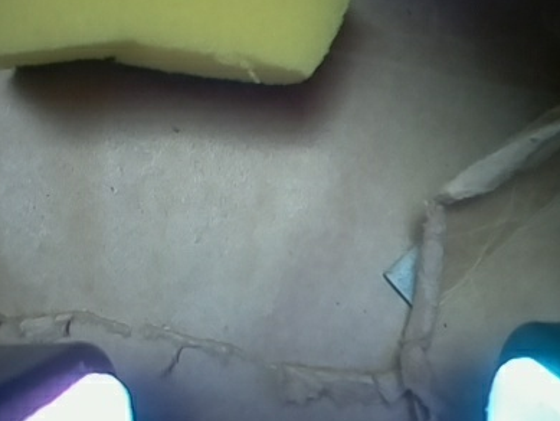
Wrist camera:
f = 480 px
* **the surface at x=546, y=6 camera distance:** 10.0 centimeters
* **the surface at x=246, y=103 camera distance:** 9.9 centimeters
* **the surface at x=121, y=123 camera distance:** 9.6 centimeters
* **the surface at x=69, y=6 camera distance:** 6.9 centimeters
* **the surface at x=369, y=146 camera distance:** 10.0 centimeters
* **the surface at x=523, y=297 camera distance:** 9.3 centimeters
